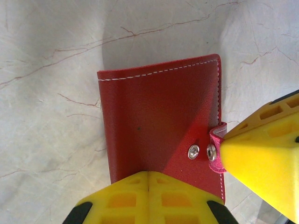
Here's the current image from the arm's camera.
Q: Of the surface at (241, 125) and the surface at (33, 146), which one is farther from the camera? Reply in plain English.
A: Given the surface at (33, 146) and the surface at (241, 125), the farther one from the lens is the surface at (241, 125).
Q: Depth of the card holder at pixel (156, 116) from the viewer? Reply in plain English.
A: In camera coordinates, the card holder at pixel (156, 116) has a depth of 8.5 cm.
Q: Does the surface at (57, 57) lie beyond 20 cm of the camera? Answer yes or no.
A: no
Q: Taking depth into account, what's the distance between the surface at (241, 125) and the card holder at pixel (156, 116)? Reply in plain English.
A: The Euclidean distance from the surface at (241, 125) to the card holder at pixel (156, 116) measures 4.6 cm.
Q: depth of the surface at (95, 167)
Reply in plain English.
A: The surface at (95, 167) lies at roughly 8.9 cm from the camera.
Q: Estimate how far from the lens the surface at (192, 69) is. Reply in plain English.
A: The z-distance from the camera to the surface at (192, 69) is 9.1 cm.
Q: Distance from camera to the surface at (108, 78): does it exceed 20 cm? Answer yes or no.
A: no
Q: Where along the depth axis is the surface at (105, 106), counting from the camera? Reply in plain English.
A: Looking through the camera, the surface at (105, 106) is about 7.6 cm away.
